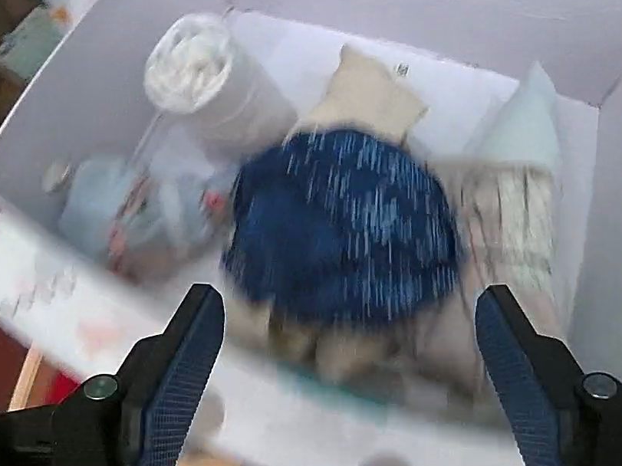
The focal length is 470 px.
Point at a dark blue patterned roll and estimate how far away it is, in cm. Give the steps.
Position in the image: (343, 229)
Edge pixels: (234, 217), (457, 238)
Size in pixels = √((457 − 234)² + (238 − 217)²) = 224 px
Actual size ≈ 7.8 cm
Distance = focal length × actual size / size in pixels = 470 × 7.8 / 224 = 16.4 cm
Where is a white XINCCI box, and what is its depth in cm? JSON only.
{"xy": [463, 4], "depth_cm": 25.8}
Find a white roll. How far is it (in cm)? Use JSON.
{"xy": [203, 80], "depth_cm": 21.7}
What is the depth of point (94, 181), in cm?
22.7
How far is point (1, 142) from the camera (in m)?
0.173
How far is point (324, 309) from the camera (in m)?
0.150
